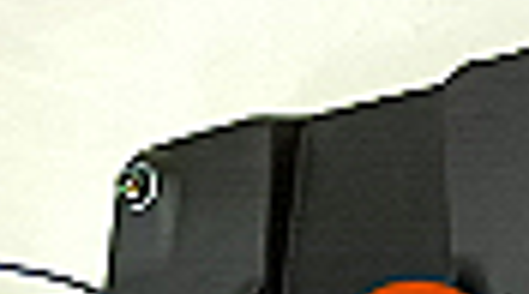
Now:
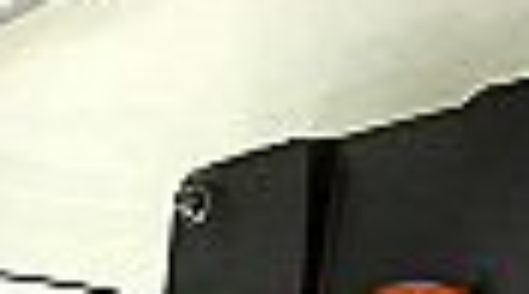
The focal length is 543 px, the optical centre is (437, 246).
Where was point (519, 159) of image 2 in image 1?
[507, 139]
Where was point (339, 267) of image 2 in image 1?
[305, 257]
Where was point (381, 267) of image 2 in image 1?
[353, 257]
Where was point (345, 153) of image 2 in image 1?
[311, 134]
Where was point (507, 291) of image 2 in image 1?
[496, 283]
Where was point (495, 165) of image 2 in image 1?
[481, 145]
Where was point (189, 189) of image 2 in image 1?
[133, 170]
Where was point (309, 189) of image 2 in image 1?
[272, 171]
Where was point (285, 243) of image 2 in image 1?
[245, 231]
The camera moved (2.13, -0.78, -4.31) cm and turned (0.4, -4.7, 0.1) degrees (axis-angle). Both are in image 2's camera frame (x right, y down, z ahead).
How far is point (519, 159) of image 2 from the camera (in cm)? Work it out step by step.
In image 1: (507, 139)
Lens distortion: small
With the camera's turn undone = (507, 139) rotated by (-0.4, 4.7, -0.1) degrees = (553, 141)
Shift in x = 553 − 519 = 34 px
Pixels from centre = 553 − 437 = 116 px
Depth = (focal length × move right − pixels from centre × move ahead) ÷ shift = (543 × 2.13 − 116 × (-4.31)) ÷ 34 = (1156.59 − (-499.96)) ÷ 34 = 1656.55 ÷ 34 = 48.7 cm
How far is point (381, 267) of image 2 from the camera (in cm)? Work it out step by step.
In image 1: (353, 257)
Lens distortion: small
With the camera's turn undone = (353, 257) rotated by (-0.4, 4.7, -0.1) degrees = (398, 261)
Shift in x = 398 − 381 = 17 px
Pixels from centre = 398 − 437 = -39 px
Depth = (focal length × move right − pixels from centre × move ahead) ÷ shift = (543 × 2.13 − (-39) × (-4.31)) ÷ 17 = (1156.59 − 168.09) ÷ 17 = 988.5 ÷ 17 = 58.1 cm
